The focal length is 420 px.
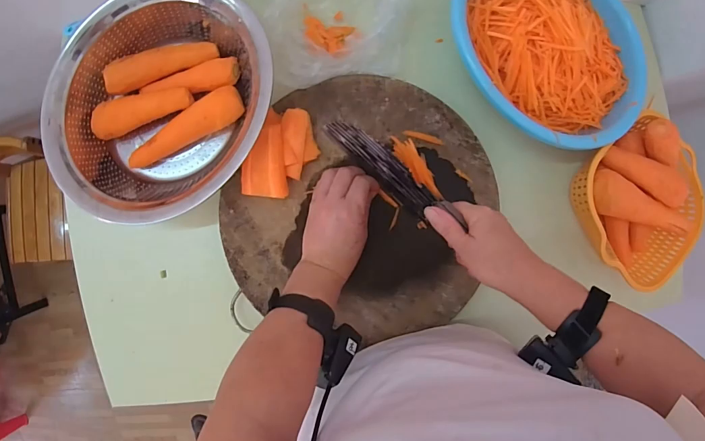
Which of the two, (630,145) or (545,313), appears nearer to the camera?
(545,313)

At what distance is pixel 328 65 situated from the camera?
1.540 ft

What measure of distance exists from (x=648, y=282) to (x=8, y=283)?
5.265ft

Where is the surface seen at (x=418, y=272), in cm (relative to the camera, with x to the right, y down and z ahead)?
(8.1, 6.4, 50.3)

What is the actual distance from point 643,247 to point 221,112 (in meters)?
0.64

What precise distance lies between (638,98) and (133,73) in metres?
0.67

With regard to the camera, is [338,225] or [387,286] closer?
[338,225]

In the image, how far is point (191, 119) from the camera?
0.47 metres

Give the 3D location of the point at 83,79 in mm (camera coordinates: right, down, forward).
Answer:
(-353, -196, 440)

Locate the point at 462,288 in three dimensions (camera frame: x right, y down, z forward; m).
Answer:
(0.140, 0.085, 0.507)

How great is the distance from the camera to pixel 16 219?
891 millimetres

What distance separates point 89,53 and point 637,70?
0.74 meters

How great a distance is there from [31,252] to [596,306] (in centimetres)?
125.9

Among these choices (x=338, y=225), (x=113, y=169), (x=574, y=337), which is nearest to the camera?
(x=574, y=337)

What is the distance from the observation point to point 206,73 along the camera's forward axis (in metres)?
0.48

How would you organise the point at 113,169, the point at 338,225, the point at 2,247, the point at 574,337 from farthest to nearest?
the point at 2,247 > the point at 113,169 > the point at 338,225 > the point at 574,337

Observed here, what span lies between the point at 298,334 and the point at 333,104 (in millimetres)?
274

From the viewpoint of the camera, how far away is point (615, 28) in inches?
18.24

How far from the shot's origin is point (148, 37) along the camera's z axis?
0.48m

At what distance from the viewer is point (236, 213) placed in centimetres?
48.3

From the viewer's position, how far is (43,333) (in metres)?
1.15

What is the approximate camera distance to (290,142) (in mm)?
466

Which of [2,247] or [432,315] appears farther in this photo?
[2,247]
